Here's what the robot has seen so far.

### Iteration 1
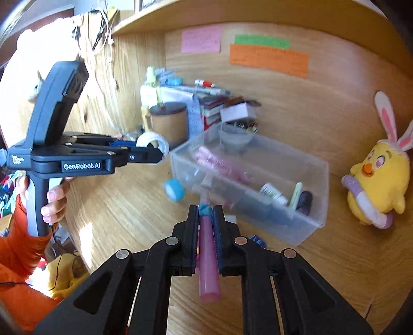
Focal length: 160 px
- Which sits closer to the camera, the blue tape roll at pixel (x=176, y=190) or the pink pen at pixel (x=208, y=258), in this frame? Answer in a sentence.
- The pink pen is nearer.

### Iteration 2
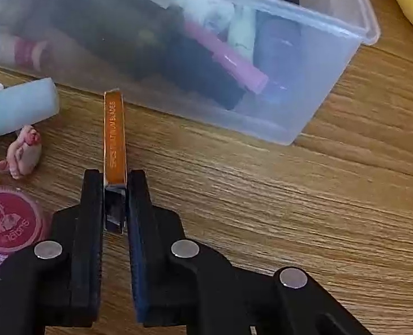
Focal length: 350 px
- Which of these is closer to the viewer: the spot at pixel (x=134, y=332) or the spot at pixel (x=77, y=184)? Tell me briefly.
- The spot at pixel (x=134, y=332), by the look of it.

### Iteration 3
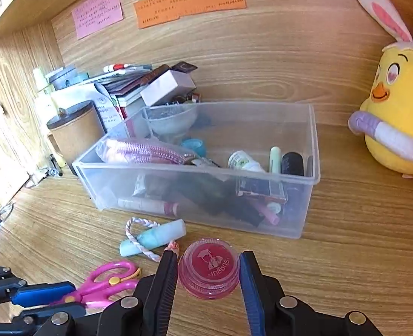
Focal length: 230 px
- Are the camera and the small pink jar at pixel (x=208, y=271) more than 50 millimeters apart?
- Yes
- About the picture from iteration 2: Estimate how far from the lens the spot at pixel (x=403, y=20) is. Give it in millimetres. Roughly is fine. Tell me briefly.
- Roughly 249 millimeters from the viewpoint.
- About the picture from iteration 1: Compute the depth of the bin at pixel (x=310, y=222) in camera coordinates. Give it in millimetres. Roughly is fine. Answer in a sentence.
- It's roughly 157 millimeters from the lens.
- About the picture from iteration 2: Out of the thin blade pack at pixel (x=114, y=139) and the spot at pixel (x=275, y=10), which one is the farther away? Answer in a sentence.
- The thin blade pack at pixel (x=114, y=139) is further.
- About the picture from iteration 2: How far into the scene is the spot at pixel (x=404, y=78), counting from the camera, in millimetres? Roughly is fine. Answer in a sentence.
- The spot at pixel (x=404, y=78) sits about 209 millimeters away.
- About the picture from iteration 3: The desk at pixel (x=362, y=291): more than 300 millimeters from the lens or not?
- No
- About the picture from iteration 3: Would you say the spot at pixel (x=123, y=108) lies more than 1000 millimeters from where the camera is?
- No
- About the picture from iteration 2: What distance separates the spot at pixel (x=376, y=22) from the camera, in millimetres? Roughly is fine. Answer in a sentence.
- The depth is 105 millimeters.
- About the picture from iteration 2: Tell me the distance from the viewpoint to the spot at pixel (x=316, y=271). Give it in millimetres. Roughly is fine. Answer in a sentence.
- It's 138 millimeters away.
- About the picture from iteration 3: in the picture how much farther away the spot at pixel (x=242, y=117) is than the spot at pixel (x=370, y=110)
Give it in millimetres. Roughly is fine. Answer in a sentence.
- It's 77 millimeters deeper.
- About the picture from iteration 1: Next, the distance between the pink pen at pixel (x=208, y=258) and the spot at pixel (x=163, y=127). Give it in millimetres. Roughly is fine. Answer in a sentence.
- It comes to 319 millimeters.
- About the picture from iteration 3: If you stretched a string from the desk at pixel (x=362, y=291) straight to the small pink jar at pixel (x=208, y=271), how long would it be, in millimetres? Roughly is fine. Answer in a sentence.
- The distance is about 137 millimeters.
